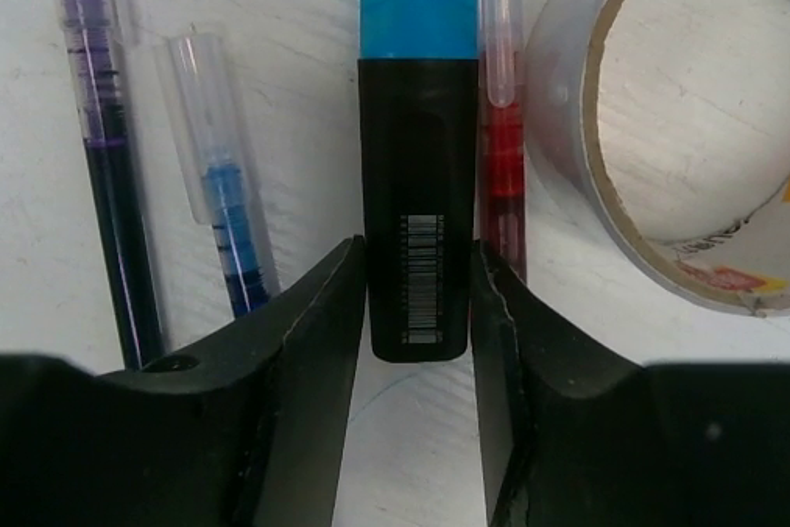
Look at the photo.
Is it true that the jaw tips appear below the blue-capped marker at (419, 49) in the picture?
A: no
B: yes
B
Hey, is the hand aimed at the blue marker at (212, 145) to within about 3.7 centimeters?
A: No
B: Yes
A
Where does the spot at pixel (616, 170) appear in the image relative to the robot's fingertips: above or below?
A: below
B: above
B
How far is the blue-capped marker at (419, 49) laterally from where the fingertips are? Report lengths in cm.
Right 0.1 centimeters.
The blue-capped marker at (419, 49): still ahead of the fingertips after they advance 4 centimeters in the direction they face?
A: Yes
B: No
B
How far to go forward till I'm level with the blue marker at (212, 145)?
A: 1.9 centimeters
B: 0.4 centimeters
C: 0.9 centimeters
A
